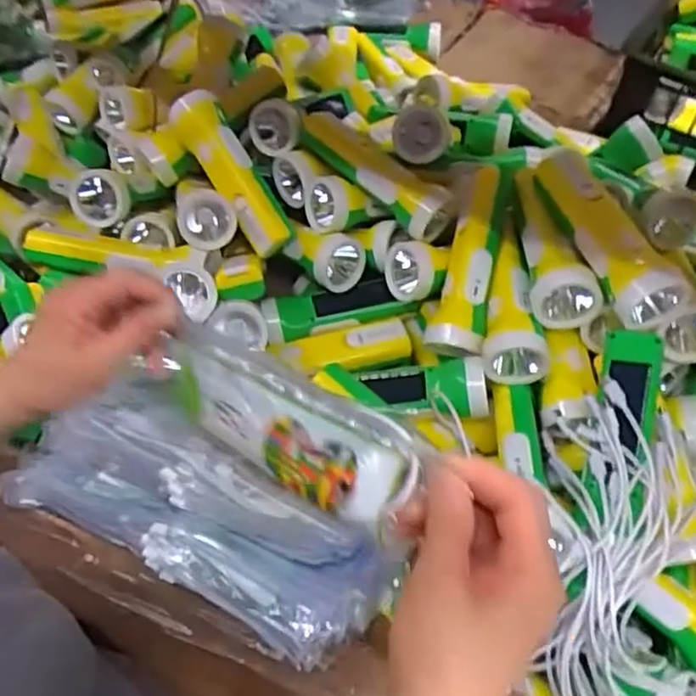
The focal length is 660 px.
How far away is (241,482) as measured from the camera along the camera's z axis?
421 mm

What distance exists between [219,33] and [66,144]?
9.05 inches

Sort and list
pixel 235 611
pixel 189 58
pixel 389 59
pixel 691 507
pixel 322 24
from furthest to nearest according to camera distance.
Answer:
pixel 322 24, pixel 389 59, pixel 189 58, pixel 691 507, pixel 235 611

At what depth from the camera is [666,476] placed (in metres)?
0.465

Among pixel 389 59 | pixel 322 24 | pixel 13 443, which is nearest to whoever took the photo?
pixel 13 443

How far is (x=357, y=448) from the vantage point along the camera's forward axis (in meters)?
0.320

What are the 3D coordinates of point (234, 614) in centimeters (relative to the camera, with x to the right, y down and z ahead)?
(-6.8, 15.9, 39.3)

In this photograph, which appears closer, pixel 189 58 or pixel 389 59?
pixel 189 58

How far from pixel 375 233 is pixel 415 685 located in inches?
17.71

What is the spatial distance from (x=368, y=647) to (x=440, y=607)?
0.153m

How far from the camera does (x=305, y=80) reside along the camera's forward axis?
0.736 m

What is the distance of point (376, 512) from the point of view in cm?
30.7

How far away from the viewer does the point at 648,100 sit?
0.785 metres

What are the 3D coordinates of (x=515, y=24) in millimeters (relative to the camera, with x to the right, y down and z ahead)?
(251, -485, 986)

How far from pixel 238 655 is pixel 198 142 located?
1.454ft

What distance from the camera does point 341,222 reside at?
2.024 feet

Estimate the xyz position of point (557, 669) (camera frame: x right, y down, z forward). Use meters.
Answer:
(0.139, 0.214, 0.438)

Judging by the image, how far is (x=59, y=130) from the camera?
0.769 meters

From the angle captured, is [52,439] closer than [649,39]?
Yes

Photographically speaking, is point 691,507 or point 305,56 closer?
point 691,507

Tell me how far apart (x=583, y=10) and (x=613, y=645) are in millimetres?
1270

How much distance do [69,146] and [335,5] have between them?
1.381 ft

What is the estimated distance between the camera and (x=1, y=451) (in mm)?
507
